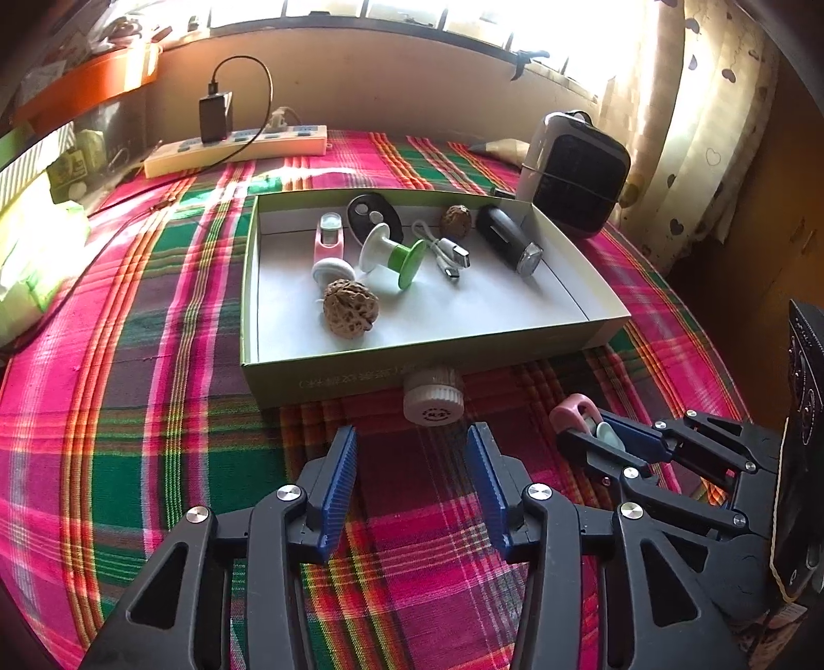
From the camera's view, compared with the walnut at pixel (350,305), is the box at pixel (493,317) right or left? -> right
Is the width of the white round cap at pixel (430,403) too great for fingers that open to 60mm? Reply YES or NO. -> NO
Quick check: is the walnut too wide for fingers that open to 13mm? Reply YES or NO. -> YES
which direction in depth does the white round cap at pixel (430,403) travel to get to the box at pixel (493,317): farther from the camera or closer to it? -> farther
